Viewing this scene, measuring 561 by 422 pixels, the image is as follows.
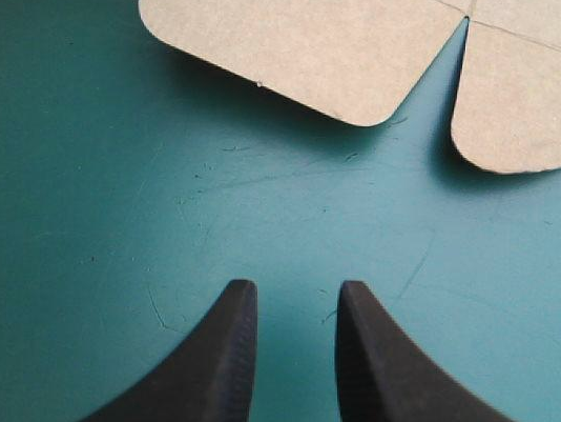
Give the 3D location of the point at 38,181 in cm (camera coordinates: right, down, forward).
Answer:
(-11.7, -1.4, 25.4)

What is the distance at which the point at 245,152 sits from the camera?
0.255 metres

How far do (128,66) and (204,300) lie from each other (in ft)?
0.404

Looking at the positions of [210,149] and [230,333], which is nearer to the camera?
[230,333]

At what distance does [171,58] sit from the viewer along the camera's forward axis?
0.864 feet

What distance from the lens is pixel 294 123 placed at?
257mm

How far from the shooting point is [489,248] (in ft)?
0.802

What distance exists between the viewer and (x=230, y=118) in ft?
0.846

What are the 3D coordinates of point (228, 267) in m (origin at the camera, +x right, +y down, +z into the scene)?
(-0.024, 0.026, 0.245)

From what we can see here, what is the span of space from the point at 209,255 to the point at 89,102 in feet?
0.322

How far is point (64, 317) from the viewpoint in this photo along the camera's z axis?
24.4cm

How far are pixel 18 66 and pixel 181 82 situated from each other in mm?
82

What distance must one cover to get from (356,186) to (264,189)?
0.045m

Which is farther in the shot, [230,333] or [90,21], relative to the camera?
[90,21]

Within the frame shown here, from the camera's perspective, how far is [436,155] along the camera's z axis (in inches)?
9.95

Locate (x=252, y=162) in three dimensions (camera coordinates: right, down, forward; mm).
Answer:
(-14, -24, 254)

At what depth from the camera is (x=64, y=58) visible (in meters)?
0.263

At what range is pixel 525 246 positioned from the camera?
24.4 centimetres

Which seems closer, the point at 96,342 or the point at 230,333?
the point at 230,333

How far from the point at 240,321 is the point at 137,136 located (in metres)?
0.180

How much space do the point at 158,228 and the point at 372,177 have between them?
106 mm
